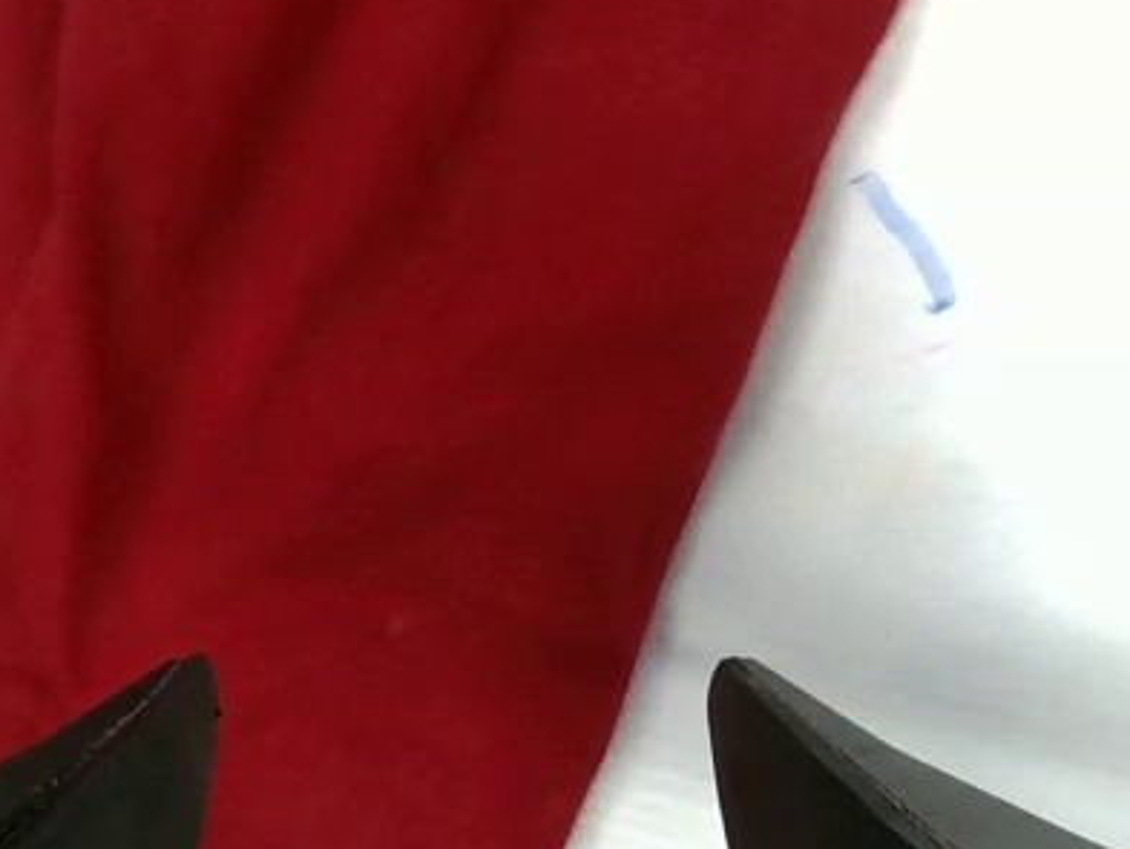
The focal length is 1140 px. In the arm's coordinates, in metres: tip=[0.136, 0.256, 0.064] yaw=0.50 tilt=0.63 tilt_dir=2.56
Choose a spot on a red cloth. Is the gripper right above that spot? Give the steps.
Red cloth: pixel (323, 372)
Where the gripper would land: (559, 563)
Error right in the image: about -0.041 m
Error up in the image: about 0.031 m
Image right, in the arm's axes = (cos(yaw), sin(yaw)) = (cos(0.50), sin(0.50)) = (0.878, 0.479)
Image up, in the arm's axes = (-sin(yaw), cos(yaw)) = (-0.479, 0.878)
Move = error right * image right + error up * image up = -0.041 * (0.878, 0.479) + 0.031 * (-0.479, 0.878) = (-0.051, 0.008) m
New position = tip + move = (0.136, 0.256) + (-0.051, 0.008) = (0.085, 0.264) m
Length of the move = sqrt((-0.051)^2 + 0.008^2) = 0.052 m
Lined up (within 0.02 m)? 0.052 >= 0.02, so no
